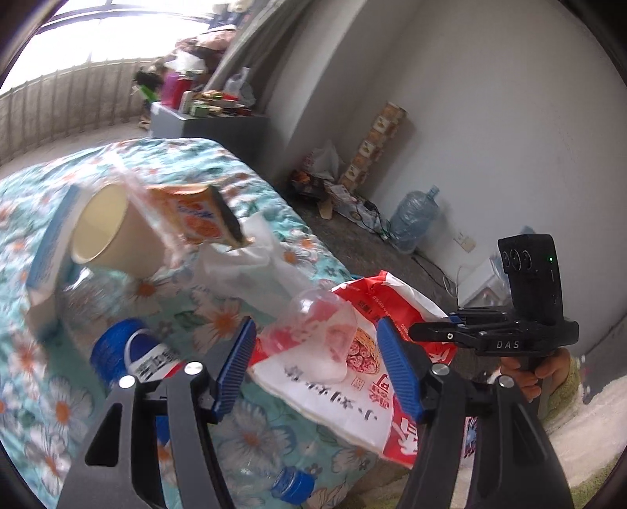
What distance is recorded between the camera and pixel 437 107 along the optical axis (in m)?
1.213

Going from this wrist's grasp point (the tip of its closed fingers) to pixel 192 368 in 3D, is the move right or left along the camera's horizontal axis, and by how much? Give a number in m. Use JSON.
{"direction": "left", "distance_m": 0.041}

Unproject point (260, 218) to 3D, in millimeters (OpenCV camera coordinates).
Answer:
(-65, -56, 287)

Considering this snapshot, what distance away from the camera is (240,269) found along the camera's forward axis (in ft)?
0.797

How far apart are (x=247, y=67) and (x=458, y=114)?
1.352 metres

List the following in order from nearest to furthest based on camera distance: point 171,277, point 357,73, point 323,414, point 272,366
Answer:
point 323,414
point 272,366
point 171,277
point 357,73

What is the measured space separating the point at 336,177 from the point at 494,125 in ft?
4.016

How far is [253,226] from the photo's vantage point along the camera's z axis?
278mm

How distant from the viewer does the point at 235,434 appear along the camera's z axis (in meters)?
0.159

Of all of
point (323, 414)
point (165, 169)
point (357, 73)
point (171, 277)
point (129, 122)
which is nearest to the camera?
point (323, 414)

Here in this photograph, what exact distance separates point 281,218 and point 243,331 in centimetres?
29.6

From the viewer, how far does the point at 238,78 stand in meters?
0.961

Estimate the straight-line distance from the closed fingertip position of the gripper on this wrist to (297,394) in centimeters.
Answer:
6.4

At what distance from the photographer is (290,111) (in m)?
1.189

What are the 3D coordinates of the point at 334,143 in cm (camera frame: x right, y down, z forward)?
(15.8, -89.9, 163.3)

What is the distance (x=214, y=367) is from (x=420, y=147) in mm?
1751

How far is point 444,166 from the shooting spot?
1.379 metres

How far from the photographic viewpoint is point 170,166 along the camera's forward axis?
0.329 m

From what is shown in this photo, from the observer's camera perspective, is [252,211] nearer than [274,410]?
No

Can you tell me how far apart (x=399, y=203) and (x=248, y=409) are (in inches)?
67.93

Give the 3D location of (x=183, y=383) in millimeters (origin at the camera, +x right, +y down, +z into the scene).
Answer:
(-42, 38, 62)

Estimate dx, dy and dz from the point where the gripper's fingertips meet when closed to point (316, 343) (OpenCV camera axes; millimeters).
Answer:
(2, 29, 56)

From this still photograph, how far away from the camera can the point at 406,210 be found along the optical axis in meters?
1.452

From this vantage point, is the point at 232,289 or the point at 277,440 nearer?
the point at 277,440

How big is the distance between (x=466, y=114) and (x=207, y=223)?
1739 millimetres

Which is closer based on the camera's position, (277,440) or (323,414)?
(323,414)

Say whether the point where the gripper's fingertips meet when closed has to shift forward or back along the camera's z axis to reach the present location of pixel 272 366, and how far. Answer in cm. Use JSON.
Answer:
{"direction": "forward", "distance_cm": 4.0}
